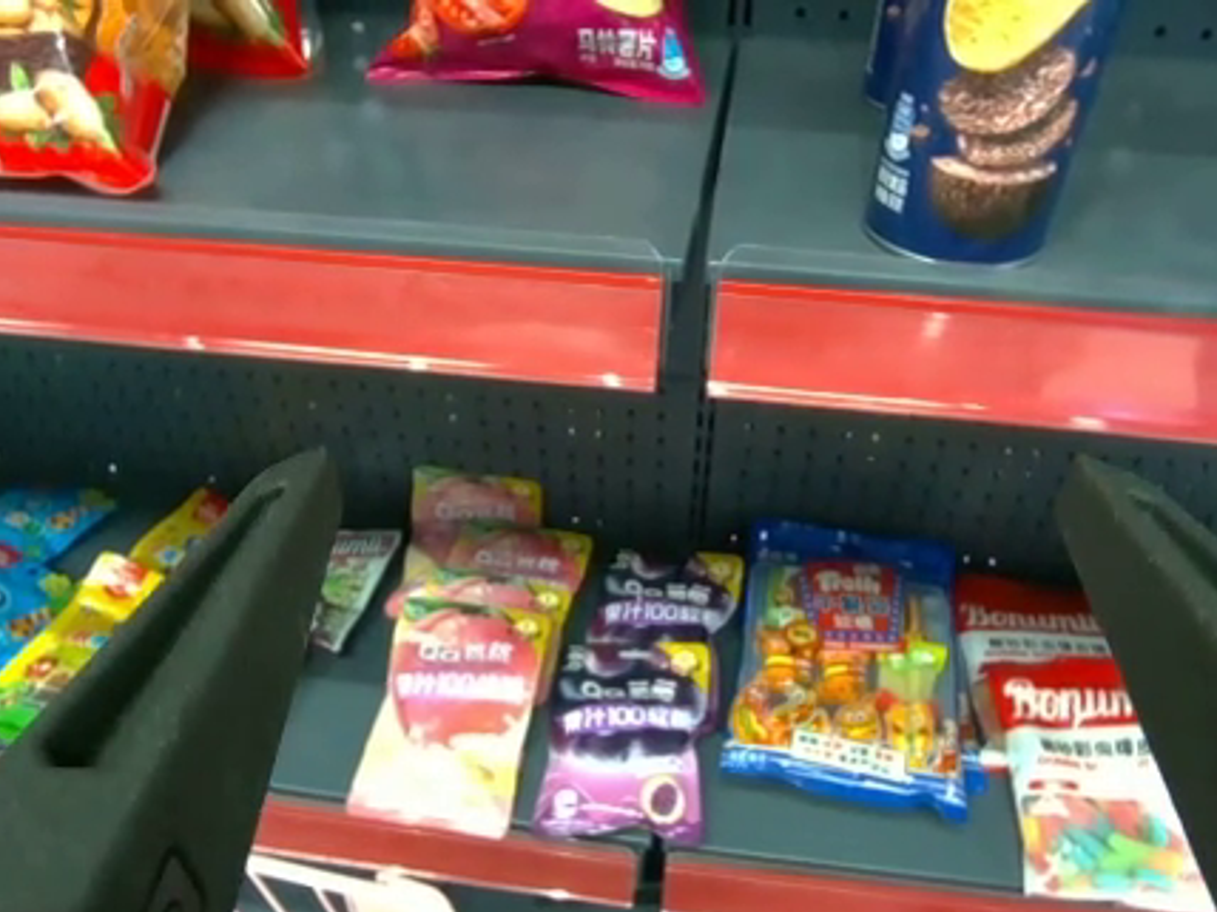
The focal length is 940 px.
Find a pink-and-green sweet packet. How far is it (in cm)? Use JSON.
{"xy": [609, 44], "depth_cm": 43.9}
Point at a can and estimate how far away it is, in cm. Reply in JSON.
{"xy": [999, 72], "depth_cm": 28.6}
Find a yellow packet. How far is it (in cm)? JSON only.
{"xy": [46, 663], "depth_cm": 68.4}
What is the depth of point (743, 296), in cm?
31.7
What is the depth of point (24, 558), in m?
0.762
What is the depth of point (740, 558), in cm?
75.5
